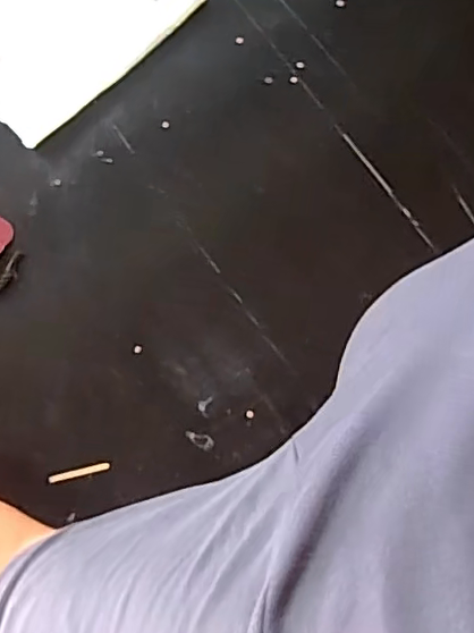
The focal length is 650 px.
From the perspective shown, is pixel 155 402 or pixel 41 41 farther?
pixel 41 41

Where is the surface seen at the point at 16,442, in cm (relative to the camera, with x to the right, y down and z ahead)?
(-18.6, 10.6, 54.7)

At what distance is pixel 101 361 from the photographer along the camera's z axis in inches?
22.06

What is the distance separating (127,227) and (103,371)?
0.432 ft

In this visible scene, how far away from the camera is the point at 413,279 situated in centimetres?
34.9

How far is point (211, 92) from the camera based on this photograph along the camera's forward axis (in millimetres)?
606

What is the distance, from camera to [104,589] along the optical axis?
0.791 ft

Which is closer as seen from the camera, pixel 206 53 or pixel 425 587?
pixel 425 587

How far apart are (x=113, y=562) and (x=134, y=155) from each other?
1.386 ft

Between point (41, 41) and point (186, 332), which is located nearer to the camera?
point (186, 332)

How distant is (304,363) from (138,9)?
379mm

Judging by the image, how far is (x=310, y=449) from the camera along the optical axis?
23.7 cm

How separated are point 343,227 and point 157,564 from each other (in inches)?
15.68

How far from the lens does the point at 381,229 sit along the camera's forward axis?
0.570 m

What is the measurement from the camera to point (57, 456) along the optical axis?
54.4cm

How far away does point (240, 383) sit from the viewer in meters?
0.548

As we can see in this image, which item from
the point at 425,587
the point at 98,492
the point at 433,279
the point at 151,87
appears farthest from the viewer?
the point at 151,87

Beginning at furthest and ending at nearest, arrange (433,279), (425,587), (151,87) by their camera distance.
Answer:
(151,87) → (433,279) → (425,587)

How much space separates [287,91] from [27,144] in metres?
0.251

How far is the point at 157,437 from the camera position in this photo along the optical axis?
1.791ft

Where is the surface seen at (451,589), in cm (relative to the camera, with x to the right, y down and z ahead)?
(4.9, 6.2, 15.2)

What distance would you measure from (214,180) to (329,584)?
0.465 meters

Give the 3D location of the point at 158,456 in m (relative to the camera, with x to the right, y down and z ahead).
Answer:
(-0.066, 0.115, 0.542)
